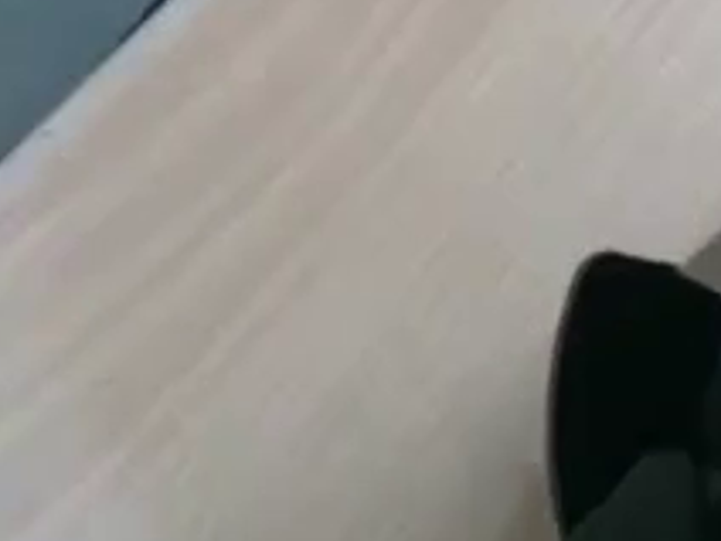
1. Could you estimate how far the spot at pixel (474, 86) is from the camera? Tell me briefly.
Along the camera's viewing axis, the spot at pixel (474, 86) is 0.176 m out.
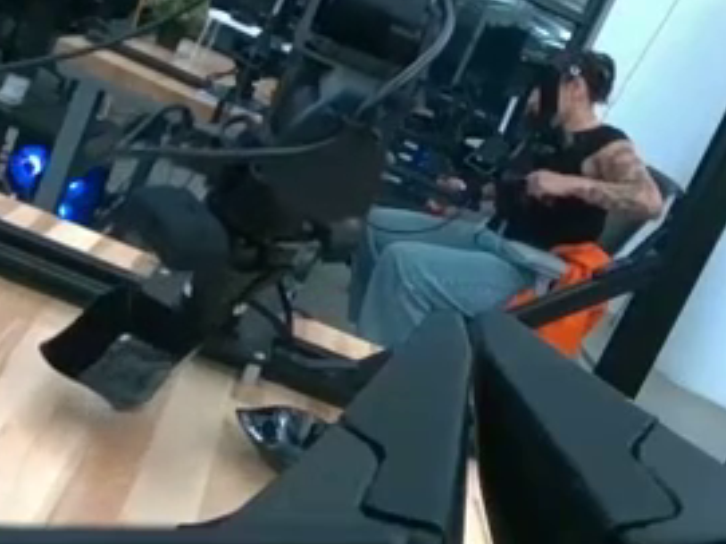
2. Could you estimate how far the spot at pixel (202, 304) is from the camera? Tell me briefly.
Along the camera's viewing axis, the spot at pixel (202, 304) is 0.578 m out.
